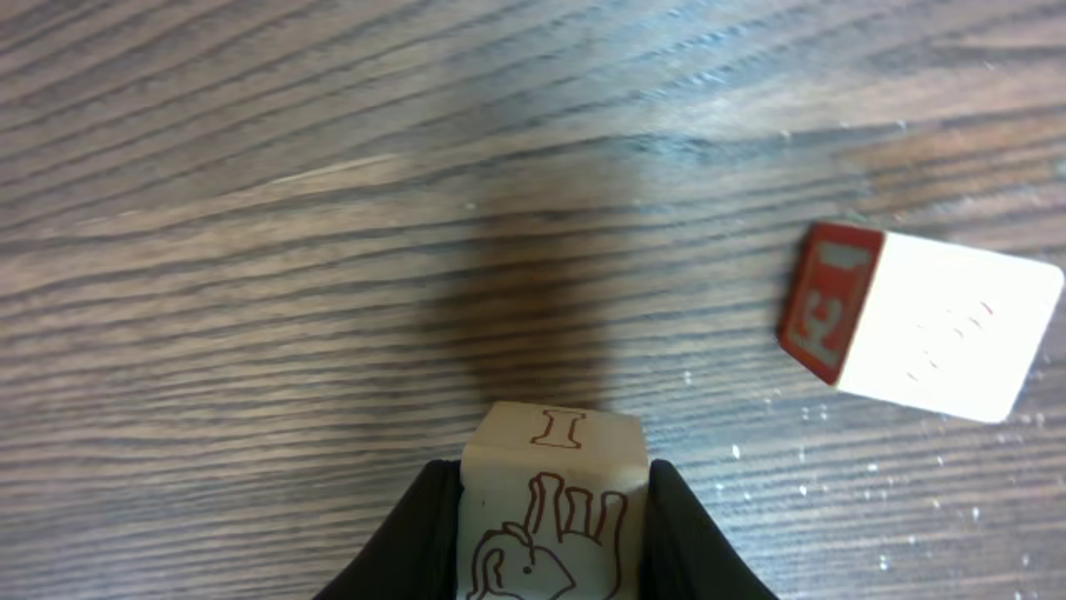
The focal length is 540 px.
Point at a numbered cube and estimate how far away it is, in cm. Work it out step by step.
Position in the image: (553, 474)
Opposite edges: (463, 499), (644, 510)
Apparent size = sqrt((644 - 463)^2 + (510 - 499)^2) = 181 px
Real size: about 2.8 cm
Depth = focal length * real size / apparent size = 540 * 2.8 / 181 = 8.4 cm
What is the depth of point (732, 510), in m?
0.135
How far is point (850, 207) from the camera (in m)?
0.119
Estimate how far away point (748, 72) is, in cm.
11.5
